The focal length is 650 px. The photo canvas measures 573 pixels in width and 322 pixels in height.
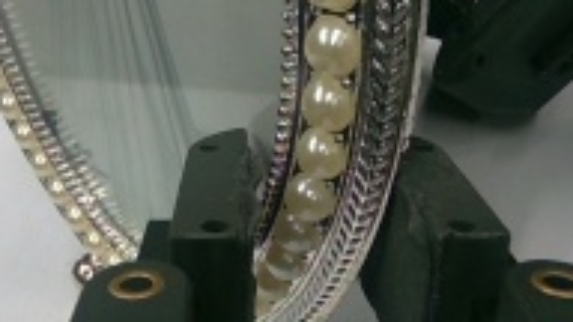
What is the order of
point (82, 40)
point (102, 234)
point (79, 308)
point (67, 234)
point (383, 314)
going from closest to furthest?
point (79, 308)
point (383, 314)
point (82, 40)
point (102, 234)
point (67, 234)

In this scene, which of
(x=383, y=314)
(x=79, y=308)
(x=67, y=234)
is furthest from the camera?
(x=67, y=234)

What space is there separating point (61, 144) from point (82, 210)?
0.017 metres

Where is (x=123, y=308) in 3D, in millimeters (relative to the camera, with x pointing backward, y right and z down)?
(-70, -18, 16)

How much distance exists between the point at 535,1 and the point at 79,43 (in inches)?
3.79

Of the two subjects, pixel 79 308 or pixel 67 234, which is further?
pixel 67 234

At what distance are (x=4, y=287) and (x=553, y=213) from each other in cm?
15.3

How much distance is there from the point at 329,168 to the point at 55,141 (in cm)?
8.5

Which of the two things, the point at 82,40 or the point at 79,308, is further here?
the point at 82,40

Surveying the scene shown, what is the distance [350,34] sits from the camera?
0.083 metres

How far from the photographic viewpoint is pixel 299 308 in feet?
0.331

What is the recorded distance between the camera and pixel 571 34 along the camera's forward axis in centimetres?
14.1

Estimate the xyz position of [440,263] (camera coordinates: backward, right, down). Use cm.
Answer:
(-8.0, 1.9, 1.3)

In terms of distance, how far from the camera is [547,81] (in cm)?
14.8

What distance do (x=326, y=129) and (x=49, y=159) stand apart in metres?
0.088

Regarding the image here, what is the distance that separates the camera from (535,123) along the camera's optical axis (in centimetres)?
17.4

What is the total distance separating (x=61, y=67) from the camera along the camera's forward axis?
0.141 meters

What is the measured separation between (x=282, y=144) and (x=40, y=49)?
7.3cm

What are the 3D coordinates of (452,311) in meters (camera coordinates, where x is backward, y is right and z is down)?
(-0.082, 0.021, 0.019)

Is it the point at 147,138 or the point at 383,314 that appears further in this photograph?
the point at 147,138

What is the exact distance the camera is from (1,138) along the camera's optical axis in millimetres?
236

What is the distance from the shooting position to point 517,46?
144mm

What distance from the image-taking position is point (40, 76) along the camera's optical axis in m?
0.143
